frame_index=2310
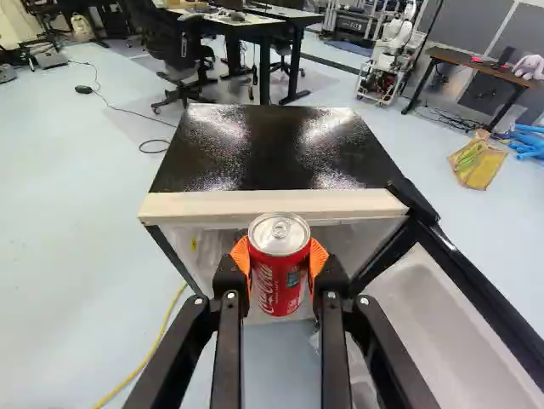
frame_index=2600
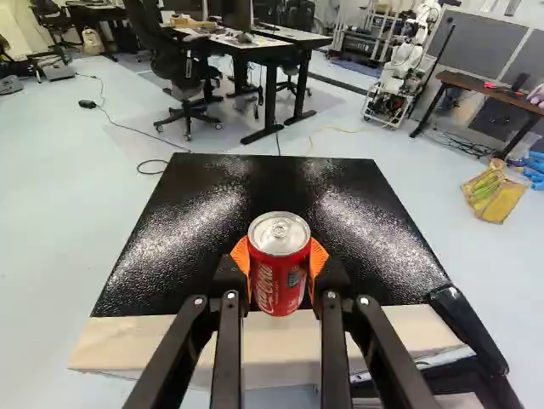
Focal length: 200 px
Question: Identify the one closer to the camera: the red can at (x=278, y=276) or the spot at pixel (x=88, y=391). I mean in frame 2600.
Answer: the red can at (x=278, y=276)

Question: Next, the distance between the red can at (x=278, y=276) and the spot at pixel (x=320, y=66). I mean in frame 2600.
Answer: ~531.0cm

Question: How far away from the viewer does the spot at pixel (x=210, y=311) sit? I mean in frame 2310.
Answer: ~12.2cm

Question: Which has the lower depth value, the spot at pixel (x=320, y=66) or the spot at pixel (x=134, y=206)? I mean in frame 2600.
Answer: the spot at pixel (x=134, y=206)

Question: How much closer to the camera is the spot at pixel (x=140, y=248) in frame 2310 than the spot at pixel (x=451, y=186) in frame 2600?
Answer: 73.2cm

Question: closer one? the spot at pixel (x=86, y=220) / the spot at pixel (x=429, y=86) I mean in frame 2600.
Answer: the spot at pixel (x=86, y=220)

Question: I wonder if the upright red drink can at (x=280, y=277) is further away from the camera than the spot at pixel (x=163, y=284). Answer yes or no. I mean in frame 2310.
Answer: no

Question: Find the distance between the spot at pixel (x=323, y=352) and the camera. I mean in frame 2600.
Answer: ~9.5cm

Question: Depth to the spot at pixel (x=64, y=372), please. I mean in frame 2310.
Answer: ~74.7cm

